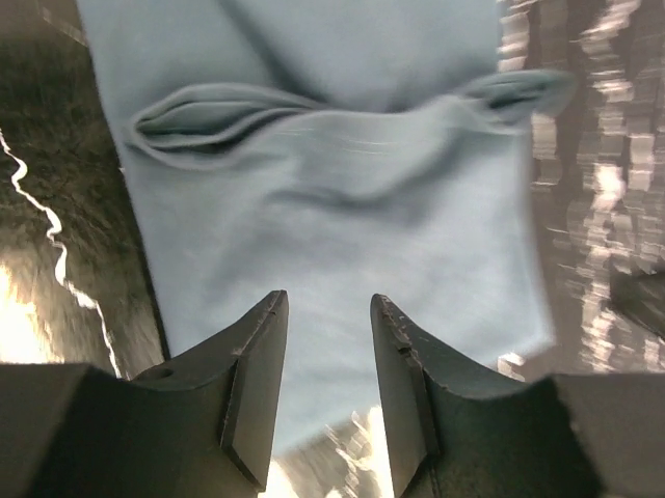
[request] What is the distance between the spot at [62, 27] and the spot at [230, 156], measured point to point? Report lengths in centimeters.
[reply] 7.7cm
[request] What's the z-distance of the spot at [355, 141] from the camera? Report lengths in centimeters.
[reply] 19.7cm
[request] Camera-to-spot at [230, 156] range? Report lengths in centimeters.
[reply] 18.2cm
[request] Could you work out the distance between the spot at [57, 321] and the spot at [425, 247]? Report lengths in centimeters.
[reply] 18.4cm
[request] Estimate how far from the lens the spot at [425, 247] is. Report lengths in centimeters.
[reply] 23.1cm
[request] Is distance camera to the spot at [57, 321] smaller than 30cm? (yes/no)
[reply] yes
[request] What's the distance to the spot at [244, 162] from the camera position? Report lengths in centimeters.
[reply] 18.7cm
